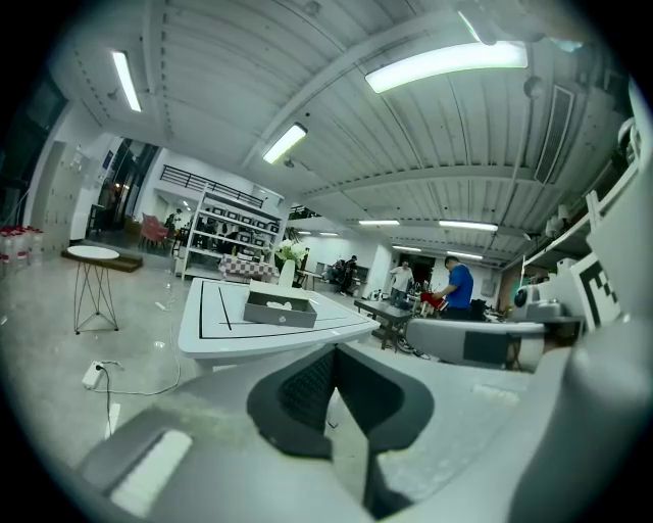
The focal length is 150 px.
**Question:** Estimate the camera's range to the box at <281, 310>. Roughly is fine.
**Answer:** 0.45 metres.

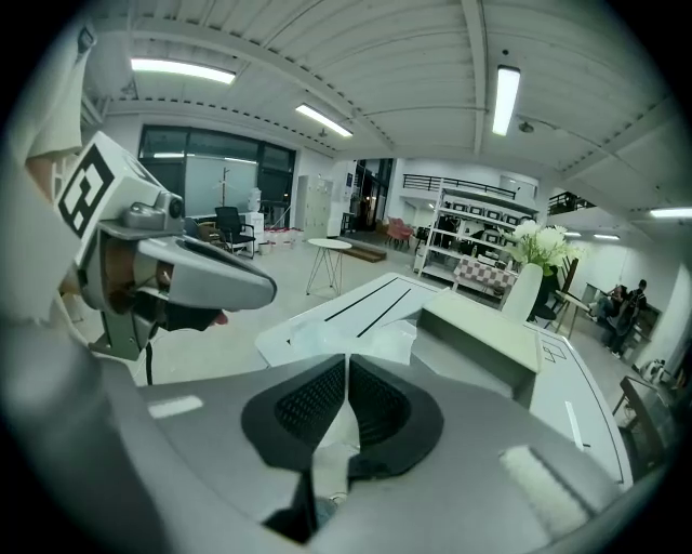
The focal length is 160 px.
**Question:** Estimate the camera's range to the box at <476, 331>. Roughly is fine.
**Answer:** 0.23 metres.

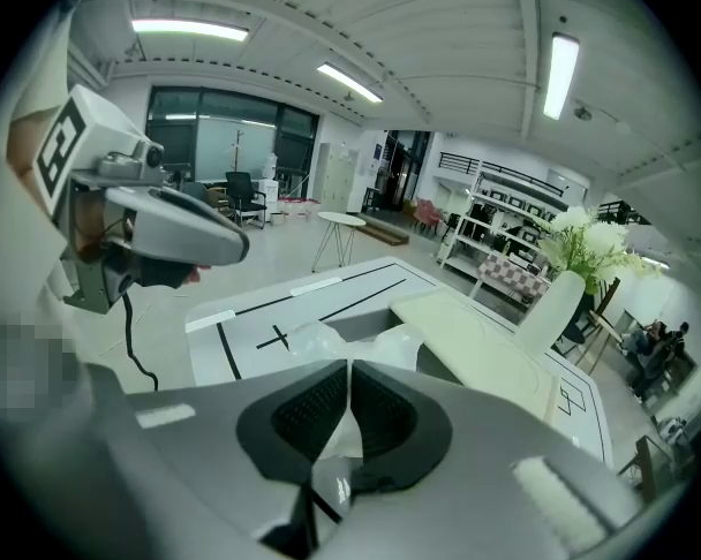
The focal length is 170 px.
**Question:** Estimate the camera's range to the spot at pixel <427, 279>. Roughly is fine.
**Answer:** 0.50 metres.

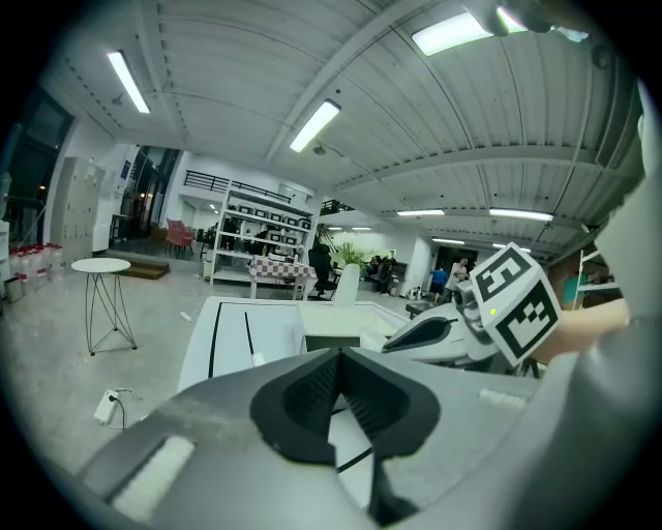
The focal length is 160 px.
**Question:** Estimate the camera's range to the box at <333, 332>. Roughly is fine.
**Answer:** 0.28 metres.

